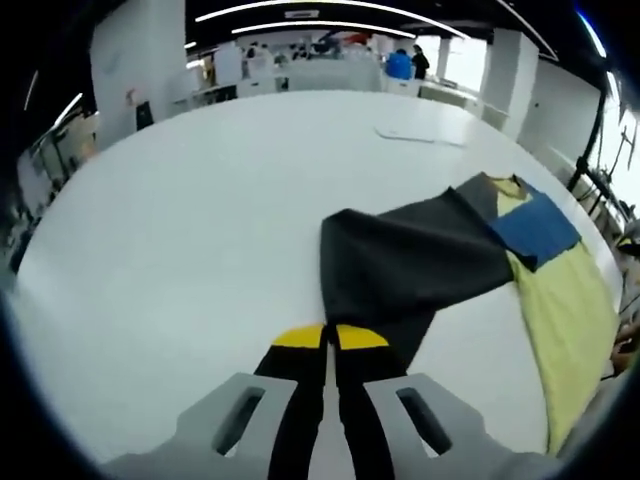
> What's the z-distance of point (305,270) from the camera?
17.6 centimetres
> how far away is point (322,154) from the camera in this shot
31.9 centimetres
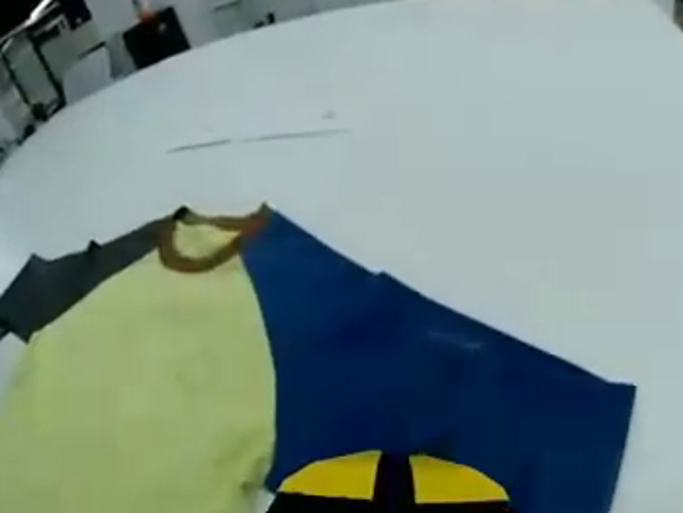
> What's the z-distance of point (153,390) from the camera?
26.0 centimetres
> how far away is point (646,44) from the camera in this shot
40.8 centimetres
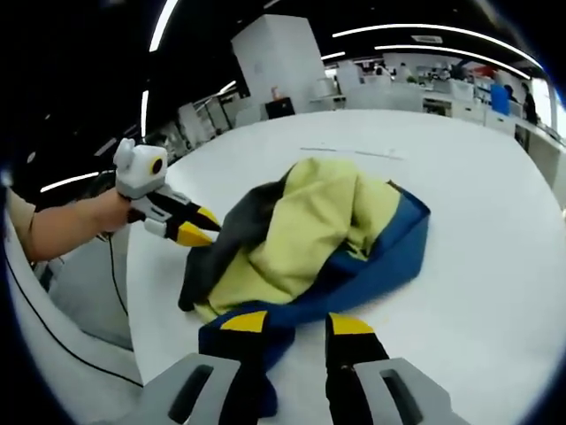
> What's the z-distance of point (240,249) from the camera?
18.4 centimetres
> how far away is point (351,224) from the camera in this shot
18.1 centimetres
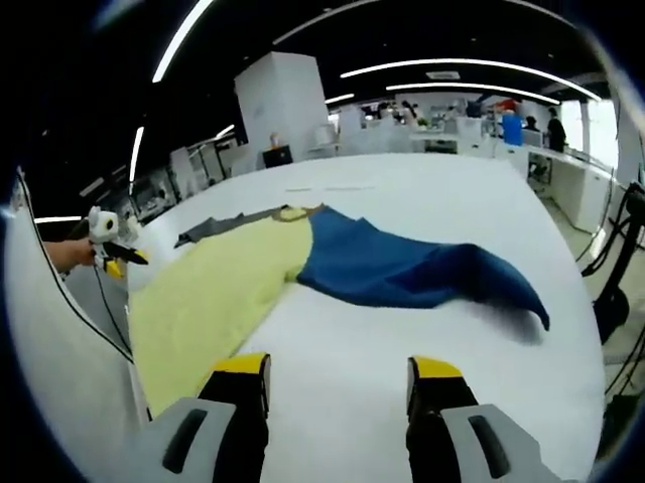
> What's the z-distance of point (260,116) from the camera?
268.0 centimetres
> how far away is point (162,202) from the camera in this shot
401.2 centimetres
